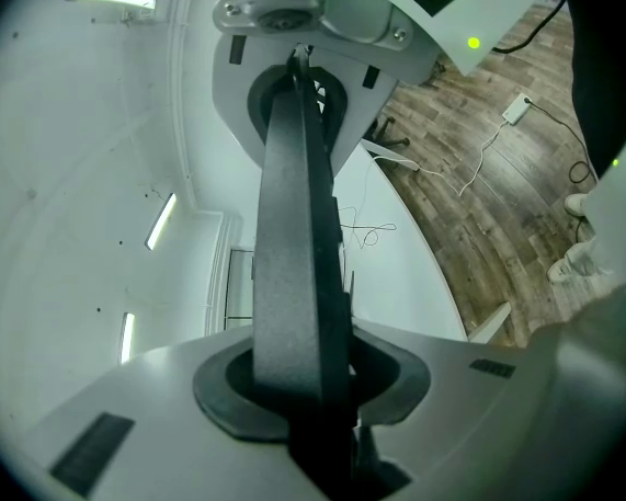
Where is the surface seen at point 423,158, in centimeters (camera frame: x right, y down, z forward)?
(92.9, -74.8, 111.8)

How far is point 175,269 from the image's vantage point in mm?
3004

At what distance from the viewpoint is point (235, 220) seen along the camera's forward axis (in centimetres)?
452.0

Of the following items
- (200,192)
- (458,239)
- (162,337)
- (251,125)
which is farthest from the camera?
(200,192)

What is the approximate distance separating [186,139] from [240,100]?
3.996 metres

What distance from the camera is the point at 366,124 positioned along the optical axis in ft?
0.284

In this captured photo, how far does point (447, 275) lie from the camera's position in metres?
1.007

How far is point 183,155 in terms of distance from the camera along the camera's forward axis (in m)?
2.485

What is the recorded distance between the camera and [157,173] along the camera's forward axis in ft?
7.786

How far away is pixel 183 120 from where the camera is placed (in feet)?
6.749

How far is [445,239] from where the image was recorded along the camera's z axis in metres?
1.027

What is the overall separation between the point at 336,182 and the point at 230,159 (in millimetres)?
3139

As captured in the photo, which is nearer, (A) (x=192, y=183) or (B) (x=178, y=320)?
(B) (x=178, y=320)

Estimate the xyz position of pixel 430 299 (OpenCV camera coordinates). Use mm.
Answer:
(352, 152, 437)

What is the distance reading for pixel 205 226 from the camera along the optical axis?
147.38 inches

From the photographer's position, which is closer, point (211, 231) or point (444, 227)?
point (444, 227)

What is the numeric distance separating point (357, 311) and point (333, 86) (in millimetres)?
829

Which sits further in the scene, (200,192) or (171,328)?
(200,192)

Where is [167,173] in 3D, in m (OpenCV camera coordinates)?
(-3.235, -1.667, 2.697)

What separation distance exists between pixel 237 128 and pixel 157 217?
3.280 m

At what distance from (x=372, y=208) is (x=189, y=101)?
365.6 centimetres

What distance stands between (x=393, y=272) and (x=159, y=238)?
4274mm

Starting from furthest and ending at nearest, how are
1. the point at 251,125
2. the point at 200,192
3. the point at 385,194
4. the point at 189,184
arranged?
the point at 200,192 → the point at 189,184 → the point at 385,194 → the point at 251,125
